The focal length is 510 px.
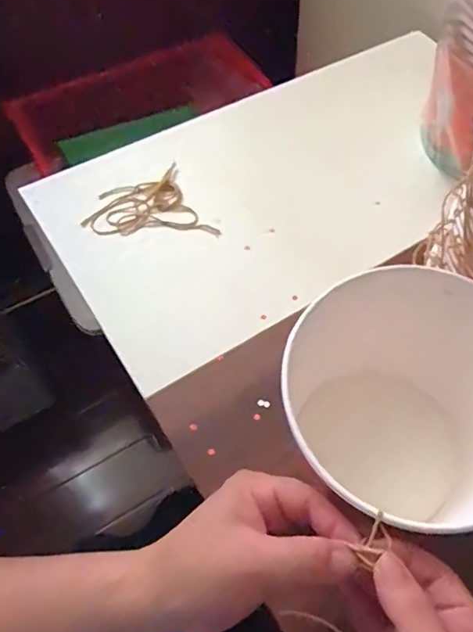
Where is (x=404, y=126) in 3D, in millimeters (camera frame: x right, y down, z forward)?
(207, -232, 620)

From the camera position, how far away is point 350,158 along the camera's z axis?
591mm

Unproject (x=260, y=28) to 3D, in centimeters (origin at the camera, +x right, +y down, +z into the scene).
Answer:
(5.5, -61.7, 111.9)

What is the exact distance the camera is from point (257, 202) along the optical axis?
0.545m

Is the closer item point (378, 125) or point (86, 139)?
point (378, 125)

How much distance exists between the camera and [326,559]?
0.828ft

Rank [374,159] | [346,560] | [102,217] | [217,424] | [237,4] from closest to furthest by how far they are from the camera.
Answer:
[346,560], [217,424], [102,217], [374,159], [237,4]

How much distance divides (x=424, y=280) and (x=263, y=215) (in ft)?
0.808

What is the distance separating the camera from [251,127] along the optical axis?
60.5 cm

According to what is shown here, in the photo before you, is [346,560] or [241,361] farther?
[241,361]

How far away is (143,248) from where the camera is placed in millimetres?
515

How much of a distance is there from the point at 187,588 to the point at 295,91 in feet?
1.872

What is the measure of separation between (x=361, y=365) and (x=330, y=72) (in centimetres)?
47.3

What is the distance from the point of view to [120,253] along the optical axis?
20.18 inches

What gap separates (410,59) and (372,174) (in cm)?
21.4

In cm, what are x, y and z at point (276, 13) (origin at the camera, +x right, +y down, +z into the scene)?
(8.8, -64.4, 110.7)

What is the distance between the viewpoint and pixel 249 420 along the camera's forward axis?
41.7 centimetres

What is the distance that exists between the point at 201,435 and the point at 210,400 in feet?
0.101

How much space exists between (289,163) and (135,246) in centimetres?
20.1

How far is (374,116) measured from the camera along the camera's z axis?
628 millimetres

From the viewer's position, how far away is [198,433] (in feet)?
1.349

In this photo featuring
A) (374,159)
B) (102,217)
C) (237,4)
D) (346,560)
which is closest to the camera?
(346,560)

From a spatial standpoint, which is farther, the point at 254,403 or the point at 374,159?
the point at 374,159
